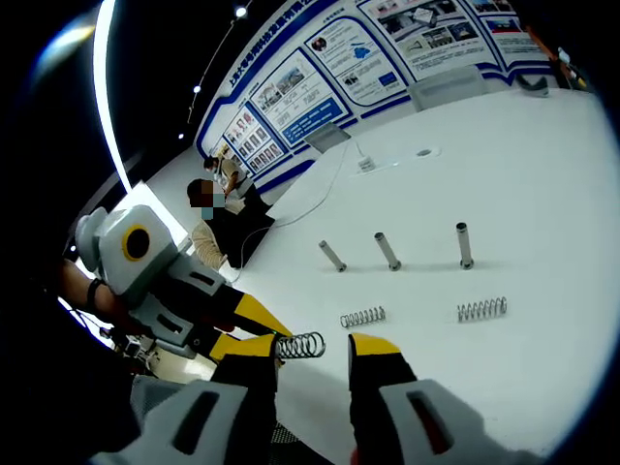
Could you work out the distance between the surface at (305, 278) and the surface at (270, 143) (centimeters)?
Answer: 307.7cm
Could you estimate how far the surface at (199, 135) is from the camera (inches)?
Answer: 139.1in
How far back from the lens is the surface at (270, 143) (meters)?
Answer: 2.908m
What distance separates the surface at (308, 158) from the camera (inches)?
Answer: 110.9in
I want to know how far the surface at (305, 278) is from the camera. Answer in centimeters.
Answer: 35.3cm
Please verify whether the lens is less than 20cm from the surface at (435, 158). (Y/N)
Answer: N
